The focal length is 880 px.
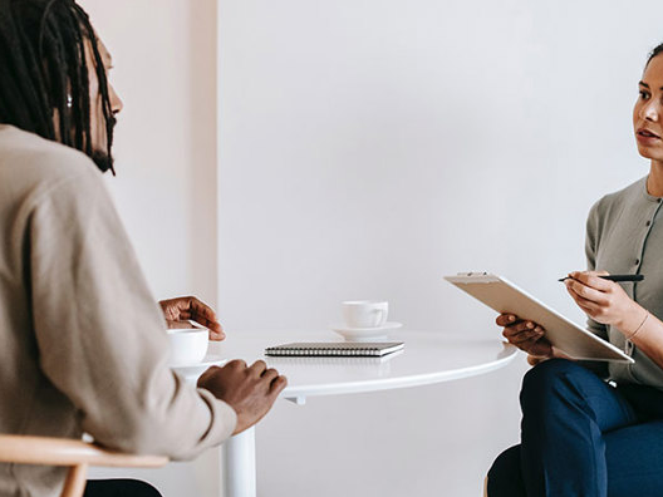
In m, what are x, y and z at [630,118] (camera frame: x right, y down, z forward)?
(0.78, -0.34, 2.26)

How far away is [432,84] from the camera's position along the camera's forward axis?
2342 mm

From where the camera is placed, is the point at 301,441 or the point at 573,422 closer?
the point at 573,422

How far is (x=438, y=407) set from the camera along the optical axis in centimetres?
237

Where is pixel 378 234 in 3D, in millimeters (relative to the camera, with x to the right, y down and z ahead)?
(127, -39, 2361)

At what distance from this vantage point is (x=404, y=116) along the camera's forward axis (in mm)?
2345

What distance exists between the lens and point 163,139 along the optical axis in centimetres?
249

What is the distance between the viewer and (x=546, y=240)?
7.53 ft

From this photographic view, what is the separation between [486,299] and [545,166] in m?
0.79

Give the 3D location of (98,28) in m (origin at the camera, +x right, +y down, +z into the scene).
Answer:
(-0.65, -0.62, 2.50)

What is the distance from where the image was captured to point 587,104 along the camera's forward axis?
2276 mm

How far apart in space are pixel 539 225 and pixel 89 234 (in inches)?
64.0

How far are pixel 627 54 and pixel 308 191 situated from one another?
2.99 feet

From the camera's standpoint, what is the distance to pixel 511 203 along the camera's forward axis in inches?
90.8

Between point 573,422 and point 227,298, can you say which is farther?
point 227,298

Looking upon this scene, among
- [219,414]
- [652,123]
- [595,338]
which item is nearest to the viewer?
[219,414]

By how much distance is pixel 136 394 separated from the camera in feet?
2.88

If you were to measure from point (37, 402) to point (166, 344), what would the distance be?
152 mm

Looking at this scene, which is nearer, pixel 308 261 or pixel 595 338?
pixel 595 338

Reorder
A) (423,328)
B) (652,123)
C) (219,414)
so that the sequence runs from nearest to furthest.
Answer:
(219,414) < (652,123) < (423,328)

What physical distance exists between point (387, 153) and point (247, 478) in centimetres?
108

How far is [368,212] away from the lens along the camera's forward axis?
2363 millimetres

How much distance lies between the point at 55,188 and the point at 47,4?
0.94 feet
